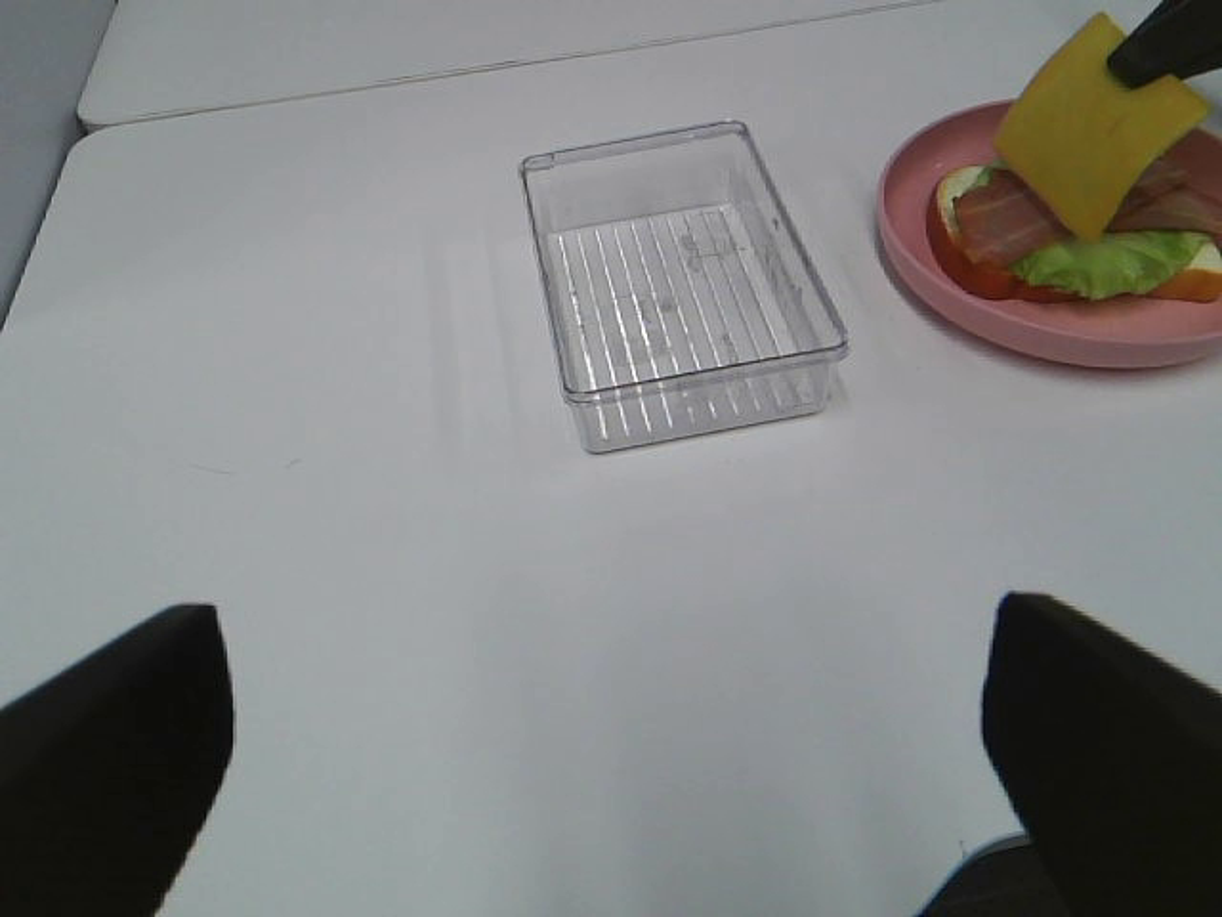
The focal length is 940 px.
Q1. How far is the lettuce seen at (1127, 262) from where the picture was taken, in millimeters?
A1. 477 millimeters

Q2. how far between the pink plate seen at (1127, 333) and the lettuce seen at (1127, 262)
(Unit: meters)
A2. 0.036 meters

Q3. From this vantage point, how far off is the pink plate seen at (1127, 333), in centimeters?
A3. 47.5 centimeters

